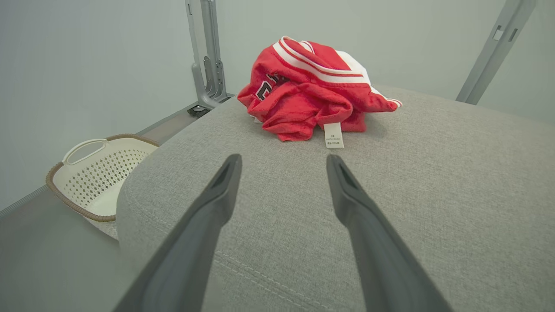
Q: If one arm comes in from the left edge of the photo and another from the right, which arm is nearer to the basket located at (101, 173), left or right?
A: left
Q: For the basket located at (101, 173) to come early in a sideways sweep across the picture, which side should the sweep start on, right or left?
A: left
